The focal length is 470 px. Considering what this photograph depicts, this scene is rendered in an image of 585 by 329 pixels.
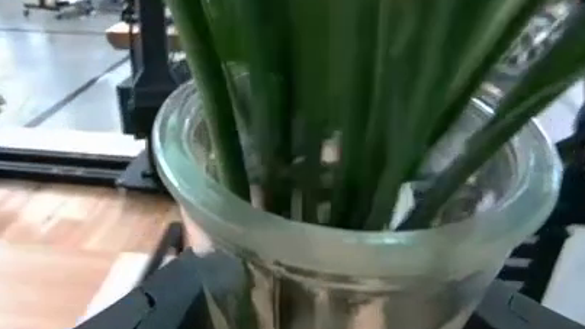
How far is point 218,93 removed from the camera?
63 millimetres

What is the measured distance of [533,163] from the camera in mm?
66

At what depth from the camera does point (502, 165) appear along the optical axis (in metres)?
0.068

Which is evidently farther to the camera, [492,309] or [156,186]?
[156,186]

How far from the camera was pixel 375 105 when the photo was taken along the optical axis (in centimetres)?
6.0

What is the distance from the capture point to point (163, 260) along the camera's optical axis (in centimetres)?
33.7

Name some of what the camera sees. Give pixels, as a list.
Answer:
- clear glass vase [349,258]

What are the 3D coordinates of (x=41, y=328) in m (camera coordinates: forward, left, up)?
(0.301, 0.166, -0.109)

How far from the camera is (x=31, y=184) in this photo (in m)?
0.759

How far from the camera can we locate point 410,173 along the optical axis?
0.066 m

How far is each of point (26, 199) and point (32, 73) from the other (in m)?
3.191

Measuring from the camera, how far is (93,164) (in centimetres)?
81.0

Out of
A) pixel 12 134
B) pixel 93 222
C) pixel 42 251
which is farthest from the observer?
pixel 12 134

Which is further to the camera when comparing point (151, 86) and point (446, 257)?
point (151, 86)

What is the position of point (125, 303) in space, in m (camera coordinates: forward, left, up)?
(0.068, 0.025, -0.021)

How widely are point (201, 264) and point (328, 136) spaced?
0.025 m

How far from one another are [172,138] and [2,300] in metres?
0.332

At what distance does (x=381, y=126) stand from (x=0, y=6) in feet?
17.746
